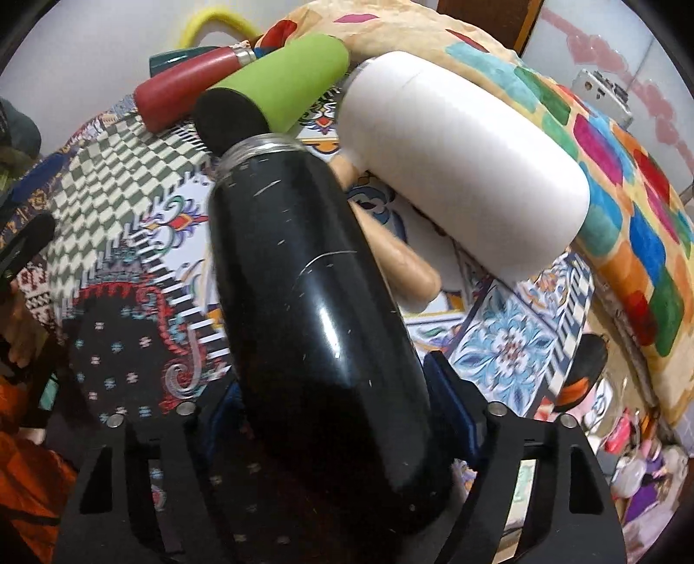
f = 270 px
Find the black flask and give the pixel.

(x=312, y=304)

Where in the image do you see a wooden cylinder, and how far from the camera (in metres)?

(x=399, y=260), 0.127 meters

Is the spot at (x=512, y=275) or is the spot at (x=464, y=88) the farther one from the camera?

the spot at (x=512, y=275)

